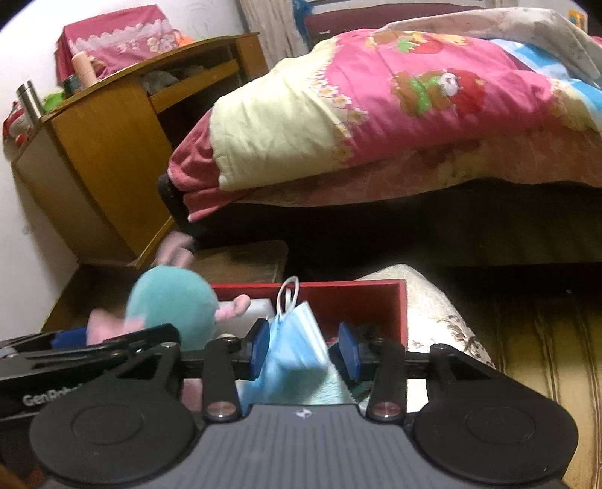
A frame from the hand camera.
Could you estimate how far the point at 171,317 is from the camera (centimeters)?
Somewhere near 20.2 centimeters.

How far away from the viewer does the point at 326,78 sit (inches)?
That's 11.4 inches.

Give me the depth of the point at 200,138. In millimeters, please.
369 millimeters from the camera.

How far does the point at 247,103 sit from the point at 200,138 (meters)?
Close to 0.095 meters.

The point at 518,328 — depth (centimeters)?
Looks like 44.6 centimeters.

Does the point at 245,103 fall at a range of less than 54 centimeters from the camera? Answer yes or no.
yes

